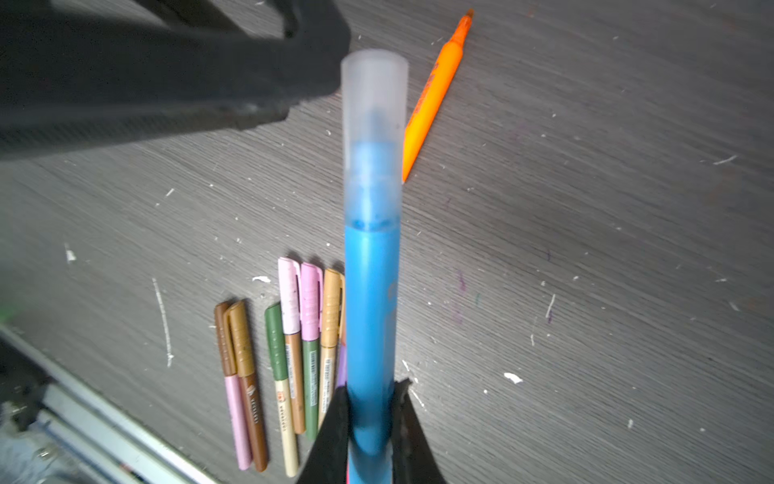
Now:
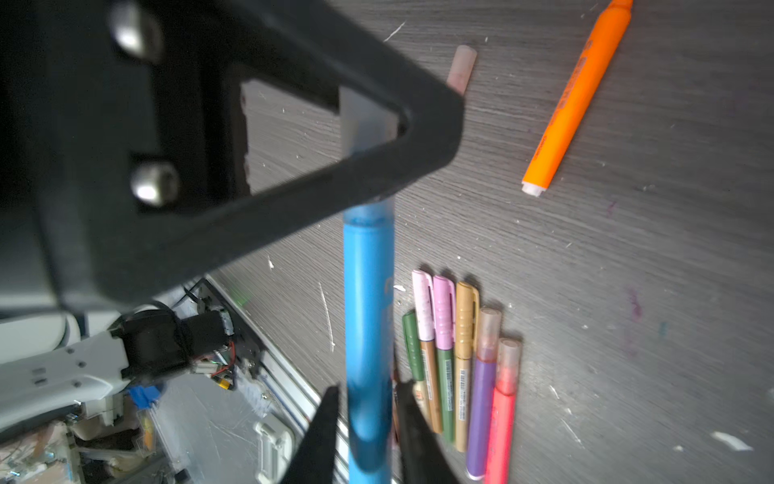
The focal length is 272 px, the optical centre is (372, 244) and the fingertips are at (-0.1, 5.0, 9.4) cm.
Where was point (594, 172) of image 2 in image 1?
[437, 173]
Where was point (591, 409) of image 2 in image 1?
[431, 374]
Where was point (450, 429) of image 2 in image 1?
[313, 425]
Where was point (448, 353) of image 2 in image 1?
[314, 344]
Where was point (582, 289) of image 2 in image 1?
[427, 271]
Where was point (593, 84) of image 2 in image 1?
[439, 98]
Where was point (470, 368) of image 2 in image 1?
[335, 356]
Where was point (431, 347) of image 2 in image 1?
[297, 340]
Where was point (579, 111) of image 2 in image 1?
[430, 118]
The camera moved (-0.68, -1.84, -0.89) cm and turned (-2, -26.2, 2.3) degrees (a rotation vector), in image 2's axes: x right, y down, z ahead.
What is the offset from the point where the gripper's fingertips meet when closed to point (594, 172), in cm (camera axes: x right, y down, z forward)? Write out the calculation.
Same point in image 1: (437, 173)
Lens distortion: small
Corrected for the turn = (437, 173) rotated by (2, 26.2, -2.3) degrees = (595, 136)
Disparity in y = 136 - 172 = -36 px
Pixels from centre = 136 - 244 = -108 px
Depth = (focal length * move down - pixels from centre * move ahead) / disparity = (272 * (-1.84) - (-108) * (-0.89)) / (-36) = (-500.48 - 96.12) / (-36) = -596.6 / (-36) = 16.6 cm
Right of the camera ~ 13.6 cm
Down from the camera ~ -4.1 cm
Offset = (right, down, depth) - fingertips = (13.6, -4.1, 16.6) - (-0.1, 5.0, 9.4) = (13.7, -9.1, 7.2) cm
Would the fingertips close on that exact spot? no
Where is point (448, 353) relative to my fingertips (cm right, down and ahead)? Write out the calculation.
Same point in image 1: (314, 344)
Lens distortion: small
Corrected for the turn = (314, 344) rotated by (2, 26.2, -2.3) degrees = (445, 334)
Disparity in y = 334 - 353 = -19 px
Pixels from centre = 334 - 244 = 90 px
Depth = (focal length * move down - pixels from centre * move ahead) / disparity = (272 * (-1.84) - 90 * (-0.89)) / (-19) = (-500.48 - (-80.1)) / (-19) = -420.38 / (-19) = 22.1 cm
Right of the camera ~ 6.3 cm
Down from the camera ~ 8.4 cm
Offset = (right, down, depth) - fingertips = (6.3, 8.4, 22.1) - (-0.1, 5.0, 9.4) = (6.4, 3.4, 12.7) cm
Would the fingertips close on that exact spot? no
